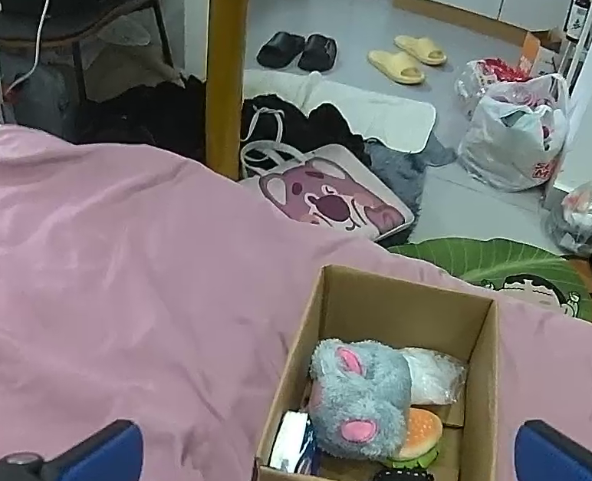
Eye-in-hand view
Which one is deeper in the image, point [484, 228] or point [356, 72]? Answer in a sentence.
Point [356, 72] is further.

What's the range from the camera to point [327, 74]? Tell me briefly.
1.86m from the camera.

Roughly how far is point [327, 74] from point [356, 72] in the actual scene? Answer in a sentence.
It comes to 0.11m.

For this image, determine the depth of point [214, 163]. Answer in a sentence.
The depth is 1.20m.

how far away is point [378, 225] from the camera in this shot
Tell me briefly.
1.21m or so.

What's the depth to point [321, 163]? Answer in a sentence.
Point [321, 163] sits about 1.30m away.

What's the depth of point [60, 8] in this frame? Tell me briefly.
Approximately 1.13m.

